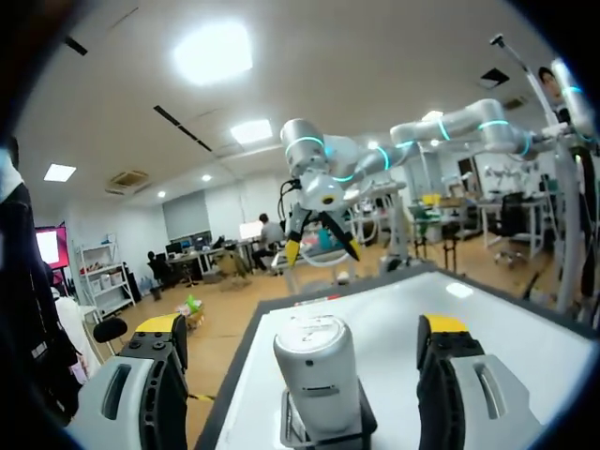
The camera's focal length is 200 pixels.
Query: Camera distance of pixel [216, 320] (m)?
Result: It's roughly 2.223 metres from the lens.
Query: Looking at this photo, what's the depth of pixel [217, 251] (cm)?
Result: The camera is 423.7 centimetres from pixel [217, 251].
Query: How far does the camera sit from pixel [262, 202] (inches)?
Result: The depth is 189.5 inches.
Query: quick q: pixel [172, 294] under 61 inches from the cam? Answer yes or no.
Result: No
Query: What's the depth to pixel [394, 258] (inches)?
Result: 87.7 inches from the camera.
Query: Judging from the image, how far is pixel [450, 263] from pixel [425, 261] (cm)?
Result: Somewhere around 71.4 centimetres.
